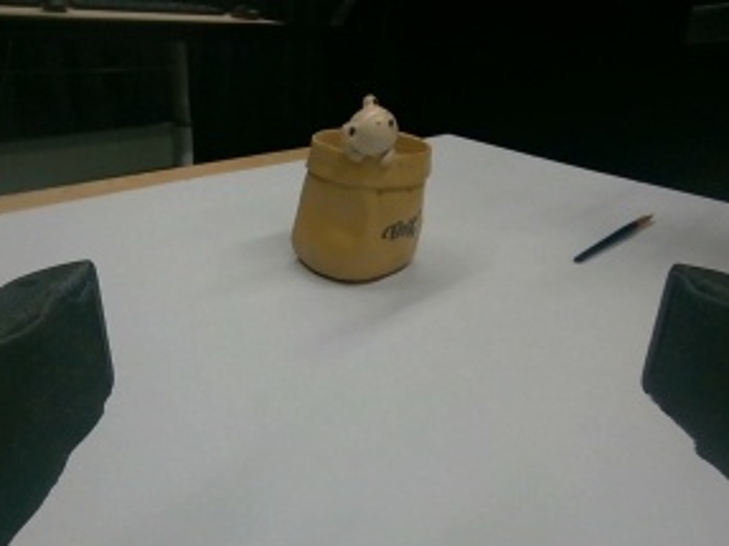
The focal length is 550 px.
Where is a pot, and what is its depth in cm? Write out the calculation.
Pixel: (359, 209)
Endpoints: (299, 197), (423, 214)
Size in pixels = √((423 − 299)² + (214 − 197)²) = 125 px
Real size ≈ 7.6 cm
Distance = focal length × real size / size in pixels = 550 × 7.6 / 125 = 33.4 cm
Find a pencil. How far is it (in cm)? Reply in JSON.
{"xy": [615, 234], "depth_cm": 44.3}
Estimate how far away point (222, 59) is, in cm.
202.3
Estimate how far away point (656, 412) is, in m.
0.25
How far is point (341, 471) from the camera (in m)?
0.20
